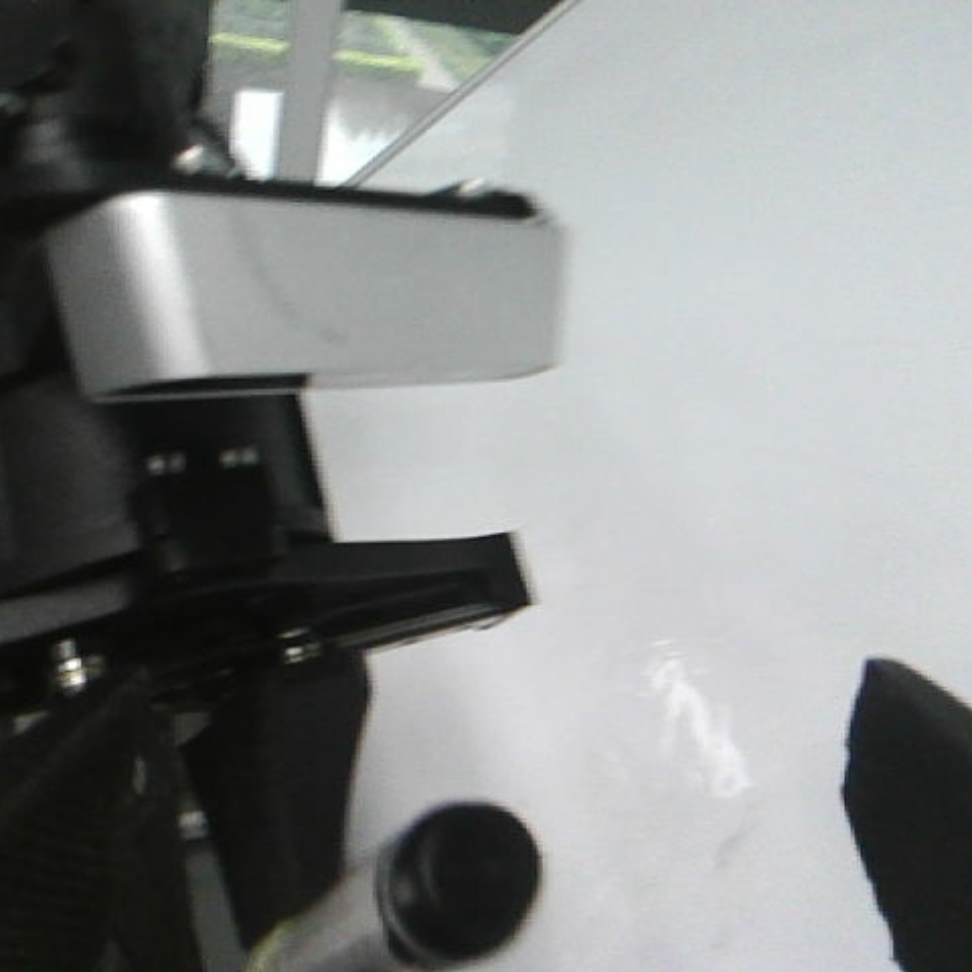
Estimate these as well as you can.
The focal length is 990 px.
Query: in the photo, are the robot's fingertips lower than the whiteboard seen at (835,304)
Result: yes
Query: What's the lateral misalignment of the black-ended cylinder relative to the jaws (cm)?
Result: left by 0.8 cm
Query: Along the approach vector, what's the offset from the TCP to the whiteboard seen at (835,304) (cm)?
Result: approx. 33.3 cm
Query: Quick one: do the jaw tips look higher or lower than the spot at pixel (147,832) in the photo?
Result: higher
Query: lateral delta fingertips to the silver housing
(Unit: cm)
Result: left by 2.6 cm
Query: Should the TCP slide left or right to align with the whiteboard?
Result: right
